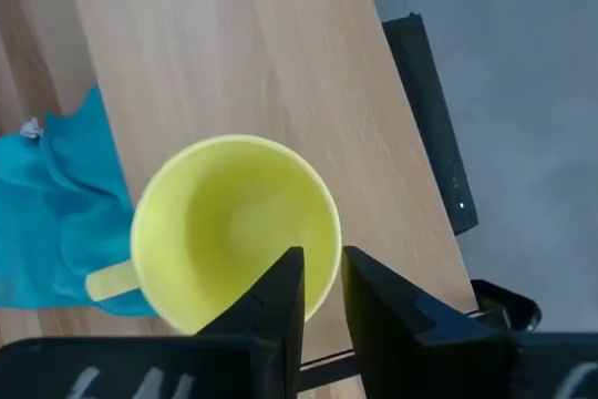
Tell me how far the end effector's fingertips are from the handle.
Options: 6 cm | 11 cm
11 cm
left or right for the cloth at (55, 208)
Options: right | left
left
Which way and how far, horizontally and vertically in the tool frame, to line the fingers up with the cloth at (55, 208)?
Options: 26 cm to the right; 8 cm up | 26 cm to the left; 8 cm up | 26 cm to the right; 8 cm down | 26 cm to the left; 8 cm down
26 cm to the left; 8 cm down
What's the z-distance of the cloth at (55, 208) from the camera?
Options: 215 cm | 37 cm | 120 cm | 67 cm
37 cm
